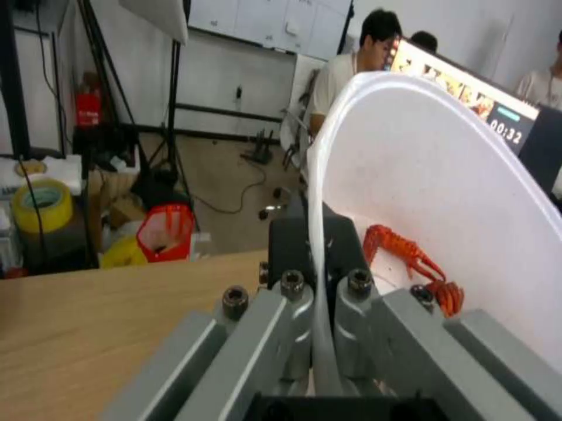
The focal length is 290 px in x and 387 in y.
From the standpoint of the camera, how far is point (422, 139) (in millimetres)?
207

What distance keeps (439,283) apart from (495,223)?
5.1 centimetres

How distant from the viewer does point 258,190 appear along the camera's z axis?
8.838 ft

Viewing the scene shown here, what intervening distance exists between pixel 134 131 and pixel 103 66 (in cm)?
45.5

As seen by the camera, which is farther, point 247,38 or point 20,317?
point 247,38

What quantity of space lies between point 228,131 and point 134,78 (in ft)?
3.113

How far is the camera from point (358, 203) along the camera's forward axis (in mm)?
223

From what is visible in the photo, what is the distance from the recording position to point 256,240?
2193mm

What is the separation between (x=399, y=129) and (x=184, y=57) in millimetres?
2751

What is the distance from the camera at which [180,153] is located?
8.806 feet

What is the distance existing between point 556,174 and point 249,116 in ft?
8.079

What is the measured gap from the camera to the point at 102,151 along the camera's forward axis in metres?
1.963

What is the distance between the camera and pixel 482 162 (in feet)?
0.671

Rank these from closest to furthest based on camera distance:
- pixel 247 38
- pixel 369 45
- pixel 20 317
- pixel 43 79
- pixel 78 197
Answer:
pixel 20 317 < pixel 78 197 < pixel 43 79 < pixel 369 45 < pixel 247 38

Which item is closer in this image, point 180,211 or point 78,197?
point 78,197

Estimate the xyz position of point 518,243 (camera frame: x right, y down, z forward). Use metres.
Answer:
(0.173, 0.016, 0.202)

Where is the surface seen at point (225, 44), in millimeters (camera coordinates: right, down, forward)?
(-505, -1202, 2674)

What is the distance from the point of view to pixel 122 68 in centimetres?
243.7

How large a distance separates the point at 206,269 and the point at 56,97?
4.249ft

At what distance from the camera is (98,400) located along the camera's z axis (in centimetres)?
42.5

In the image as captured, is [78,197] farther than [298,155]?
No

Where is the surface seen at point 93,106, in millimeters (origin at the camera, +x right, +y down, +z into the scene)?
(-1467, -638, 2225)

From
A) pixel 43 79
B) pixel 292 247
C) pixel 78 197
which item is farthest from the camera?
pixel 43 79
